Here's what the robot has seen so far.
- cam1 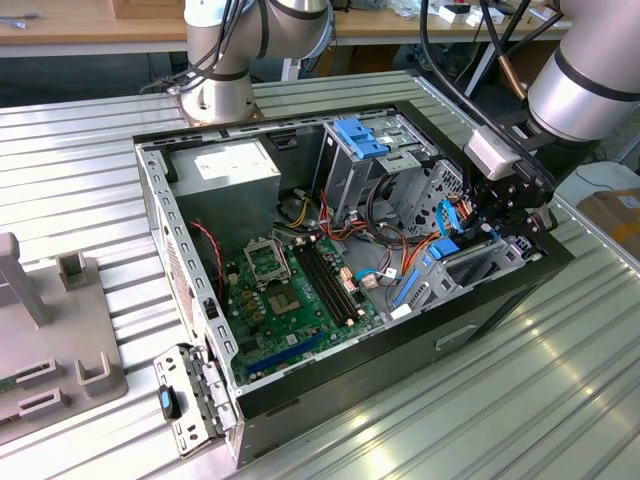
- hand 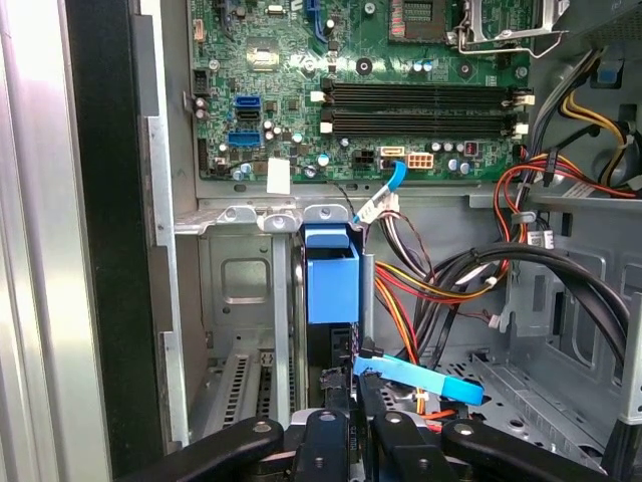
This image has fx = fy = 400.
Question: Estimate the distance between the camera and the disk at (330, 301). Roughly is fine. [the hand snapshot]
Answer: Estimated at 165 mm.

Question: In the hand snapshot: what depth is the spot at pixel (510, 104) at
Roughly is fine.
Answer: Depth: 297 mm.

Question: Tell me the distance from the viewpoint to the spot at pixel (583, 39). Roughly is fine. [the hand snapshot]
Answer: About 274 mm from the camera.

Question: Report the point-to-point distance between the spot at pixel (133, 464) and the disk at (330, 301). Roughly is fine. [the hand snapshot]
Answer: The distance is about 97 mm.

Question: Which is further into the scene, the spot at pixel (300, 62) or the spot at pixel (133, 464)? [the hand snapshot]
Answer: The spot at pixel (300, 62) is deeper.

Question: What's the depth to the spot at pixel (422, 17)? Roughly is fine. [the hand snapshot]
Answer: Around 292 mm.

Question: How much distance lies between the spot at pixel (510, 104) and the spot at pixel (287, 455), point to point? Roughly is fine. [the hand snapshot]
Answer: Best guess: 294 mm.

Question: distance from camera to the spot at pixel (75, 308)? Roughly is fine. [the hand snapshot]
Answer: Maybe 317 mm.

